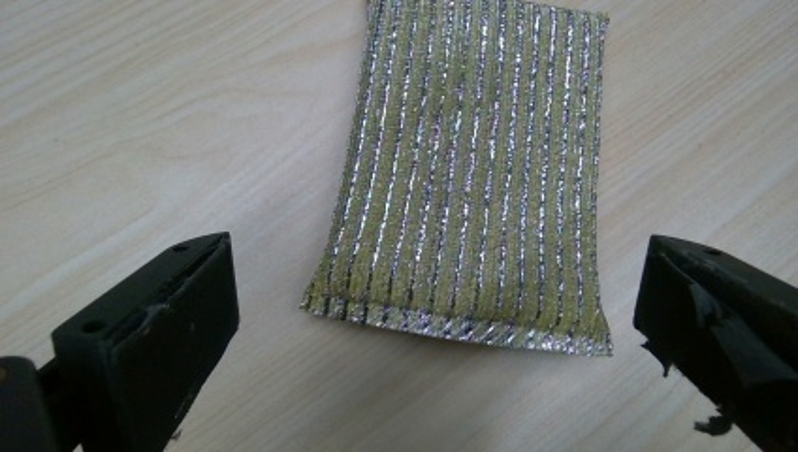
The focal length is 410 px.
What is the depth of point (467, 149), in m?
0.151
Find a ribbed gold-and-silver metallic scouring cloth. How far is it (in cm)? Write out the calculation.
Pixel: (458, 260)
Endpoints: (348, 151), (596, 184)
Size in the image = √((596 − 348)² + (184 − 151)²) = 250 px
Physical size ≈ 9.1 cm
Depth = focal length × physical size ÷ size in the image = 410 × 9.1 ÷ 250 = 14.9 cm
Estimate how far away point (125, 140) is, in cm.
15.0
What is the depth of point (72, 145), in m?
0.149
